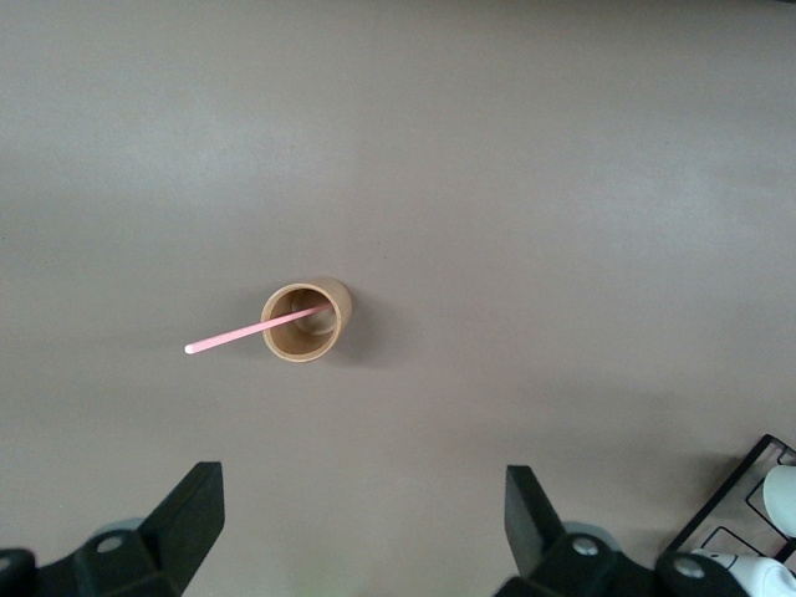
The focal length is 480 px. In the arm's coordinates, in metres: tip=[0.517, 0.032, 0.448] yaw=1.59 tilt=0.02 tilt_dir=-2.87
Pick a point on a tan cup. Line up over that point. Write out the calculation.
Tan cup: pixel (302, 341)
Going straight down, the gripper lands at: (391, 313)
Gap right in the image ≈ -0.103 m
Gap up in the image ≈ -0.025 m
Image right, in the arm's axes = (cos(yaw), sin(yaw)) = (cos(1.59), sin(1.59)) = (-0.019, 1.000)
Image up, in the arm's axes = (-sin(yaw), cos(yaw)) = (-1.000, -0.019)
Move = gap right × image right + gap up × image up = -0.103 × (-0.019, 1.000) + (-0.025) × (-1.000, -0.019) = (0.027, -0.103) m
Goal = tip + move = (0.517, 0.032) + (0.027, -0.103) = (0.544, -0.071) m
Distance to move = √(0.027² + (-0.103)²) = 0.106 m
Lined up before moving (within 0.02 m)? 0.106 ≥ 0.02, so no
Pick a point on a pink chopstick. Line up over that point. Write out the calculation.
Pink chopstick: pixel (222, 338)
Going straight down, the gripper lands at: (391, 313)
Gap right in the image ≈ -0.144 m
Gap up in the image ≈ 0.004 m
Image right, in the arm's axes = (cos(yaw), sin(yaw)) = (cos(1.59), sin(1.59)) = (-0.019, 1.000)
Image up, in the arm's axes = (-sin(yaw), cos(yaw)) = (-1.000, -0.019)
Move = gap right × image right + gap up × image up = -0.144 × (-0.019, 1.000) + 0.004 × (-1.000, -0.019) = (-0.001, -0.144) m
Goal = tip + move = (0.517, 0.032) + (-0.001, -0.144) = (0.516, -0.112) m
Distance to move = √((-0.001)² + (-0.144)²) = 0.144 m
Lined up before moving (within 0.02 m)? 0.144 ≥ 0.02, so no
